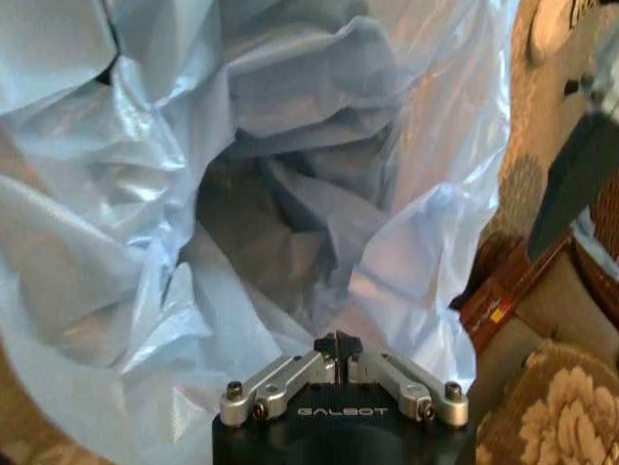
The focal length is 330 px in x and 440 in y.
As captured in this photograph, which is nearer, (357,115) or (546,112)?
(357,115)

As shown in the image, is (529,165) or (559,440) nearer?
(559,440)

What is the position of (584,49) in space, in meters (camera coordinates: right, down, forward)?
(0.791, -0.394, 0.928)

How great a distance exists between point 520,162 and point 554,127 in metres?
0.18

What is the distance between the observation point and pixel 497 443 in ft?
1.74

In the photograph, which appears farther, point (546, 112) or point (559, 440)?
point (546, 112)

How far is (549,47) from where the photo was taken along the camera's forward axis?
75.2 centimetres

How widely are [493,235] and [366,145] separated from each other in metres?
0.84

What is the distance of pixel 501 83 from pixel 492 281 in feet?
2.34

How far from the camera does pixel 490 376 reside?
675mm

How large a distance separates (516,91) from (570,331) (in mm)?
443

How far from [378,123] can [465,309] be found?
659mm

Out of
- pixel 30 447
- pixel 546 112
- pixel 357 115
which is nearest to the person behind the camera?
pixel 357 115

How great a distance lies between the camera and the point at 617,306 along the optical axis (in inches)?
27.54

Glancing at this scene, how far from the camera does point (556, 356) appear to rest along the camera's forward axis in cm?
59.2

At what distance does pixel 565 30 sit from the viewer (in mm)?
740

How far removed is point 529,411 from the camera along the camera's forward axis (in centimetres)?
54.4

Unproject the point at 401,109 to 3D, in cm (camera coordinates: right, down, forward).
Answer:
(6.4, -6.4, 22.8)

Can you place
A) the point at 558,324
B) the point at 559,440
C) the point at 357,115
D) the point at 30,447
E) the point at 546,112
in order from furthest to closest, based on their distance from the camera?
1. the point at 546,112
2. the point at 558,324
3. the point at 559,440
4. the point at 30,447
5. the point at 357,115

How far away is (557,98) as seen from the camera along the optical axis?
93.6cm

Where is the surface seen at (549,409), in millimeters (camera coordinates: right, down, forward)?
(406, 224, 538)

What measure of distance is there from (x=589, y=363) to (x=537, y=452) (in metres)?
0.18

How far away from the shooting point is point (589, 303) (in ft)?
2.38
